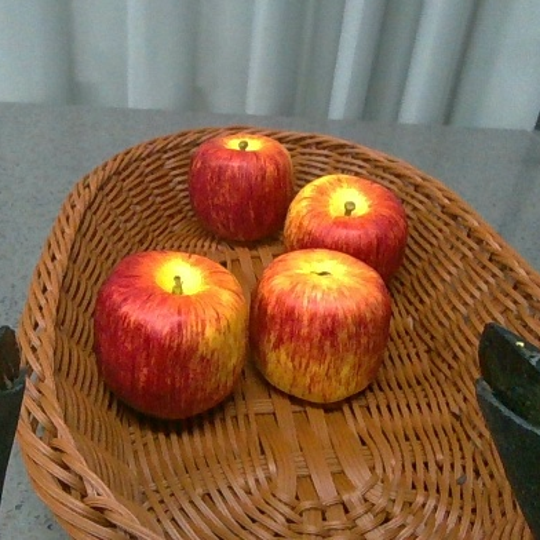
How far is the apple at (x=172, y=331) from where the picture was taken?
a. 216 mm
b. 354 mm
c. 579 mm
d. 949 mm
a
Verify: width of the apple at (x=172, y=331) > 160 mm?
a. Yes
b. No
b
